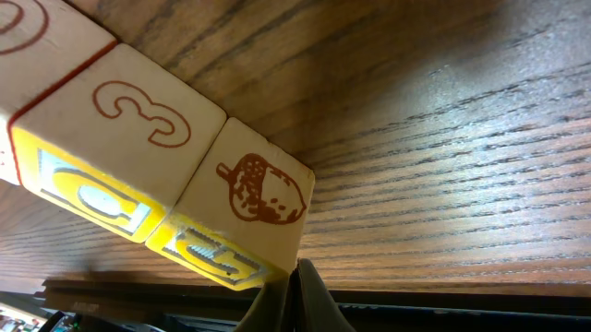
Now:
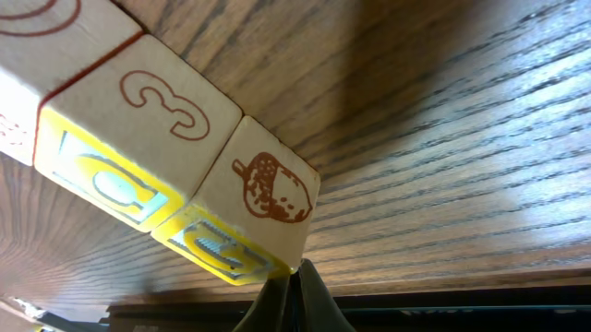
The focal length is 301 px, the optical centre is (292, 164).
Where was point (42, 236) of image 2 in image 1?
out of view
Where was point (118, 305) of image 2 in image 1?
[55, 280]
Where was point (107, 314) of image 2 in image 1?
[43, 288]
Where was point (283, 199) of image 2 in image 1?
moved
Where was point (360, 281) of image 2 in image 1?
hidden
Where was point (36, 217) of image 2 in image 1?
out of view
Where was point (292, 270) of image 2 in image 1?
on the gripper
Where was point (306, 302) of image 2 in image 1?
on the gripper
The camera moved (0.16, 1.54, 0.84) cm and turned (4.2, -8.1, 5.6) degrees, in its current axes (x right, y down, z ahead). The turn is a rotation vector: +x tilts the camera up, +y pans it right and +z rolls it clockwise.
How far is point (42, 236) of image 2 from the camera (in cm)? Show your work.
Match in image 1: out of view, so can't triangulate
Depth ≈ 22.6 cm
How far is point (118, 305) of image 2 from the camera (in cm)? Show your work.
Match in image 1: (55, 280)
Lens distortion: small
With the camera's turn undone = (55, 280) rotated by (-4.2, 8.1, -5.6) degrees = (123, 314)
Parallax in y = 314 − 305 = 9 px, too small to triangulate
Depth ≈ 34.2 cm
